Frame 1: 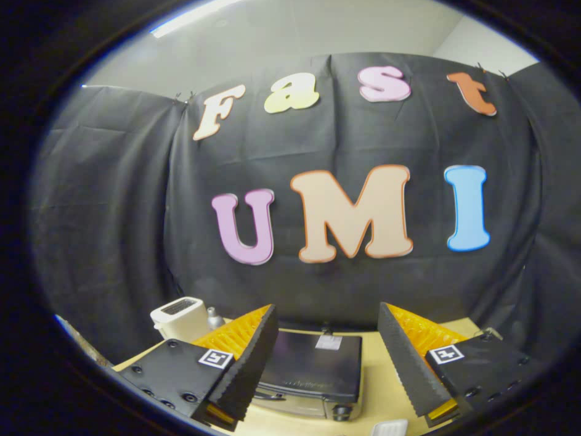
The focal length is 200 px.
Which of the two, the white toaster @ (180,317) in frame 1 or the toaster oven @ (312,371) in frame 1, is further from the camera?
the white toaster
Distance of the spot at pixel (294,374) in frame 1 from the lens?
25.4 cm
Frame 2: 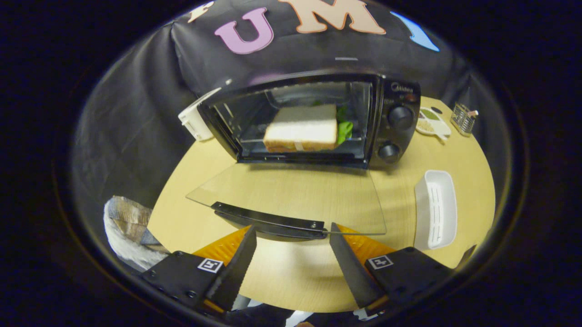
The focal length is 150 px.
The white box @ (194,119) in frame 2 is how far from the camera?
41.8 cm
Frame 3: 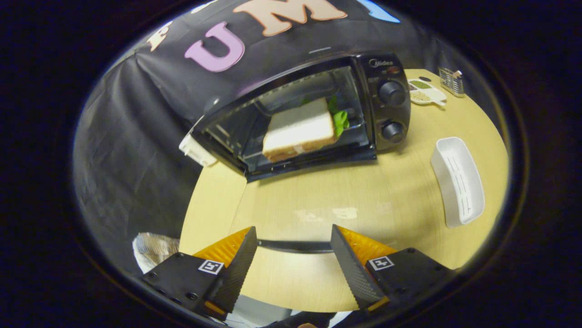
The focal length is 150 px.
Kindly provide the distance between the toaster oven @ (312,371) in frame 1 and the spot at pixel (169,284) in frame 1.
88.2 cm
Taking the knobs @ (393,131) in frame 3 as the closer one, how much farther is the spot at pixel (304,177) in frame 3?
12.7 cm
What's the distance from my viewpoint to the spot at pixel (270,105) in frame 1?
71.5 cm
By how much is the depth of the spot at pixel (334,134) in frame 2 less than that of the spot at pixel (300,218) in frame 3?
4.7 cm
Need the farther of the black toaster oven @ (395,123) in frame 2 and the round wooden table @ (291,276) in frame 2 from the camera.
the round wooden table
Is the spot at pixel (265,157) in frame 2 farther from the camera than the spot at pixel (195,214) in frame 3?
nope
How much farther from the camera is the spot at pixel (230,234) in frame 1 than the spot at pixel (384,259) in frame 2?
72.9 cm
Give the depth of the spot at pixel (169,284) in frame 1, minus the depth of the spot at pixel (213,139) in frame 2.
35.1 cm
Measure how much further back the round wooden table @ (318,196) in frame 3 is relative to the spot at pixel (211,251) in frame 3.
18.1 cm
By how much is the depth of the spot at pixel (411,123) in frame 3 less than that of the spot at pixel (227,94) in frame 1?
58.8 cm
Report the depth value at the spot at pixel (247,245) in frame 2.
11.0 cm
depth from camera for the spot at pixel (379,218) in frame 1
56.0 cm
